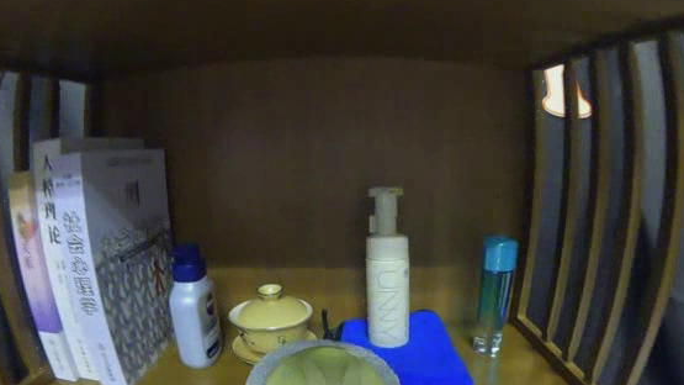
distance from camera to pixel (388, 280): 379 millimetres
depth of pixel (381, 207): 395 millimetres
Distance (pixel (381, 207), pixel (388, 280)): 82 millimetres
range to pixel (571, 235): 350 millimetres
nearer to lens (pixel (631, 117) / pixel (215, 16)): pixel (631, 117)
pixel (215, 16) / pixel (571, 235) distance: 390 millimetres
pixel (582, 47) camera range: 316 millimetres
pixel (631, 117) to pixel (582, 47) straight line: 114 millimetres
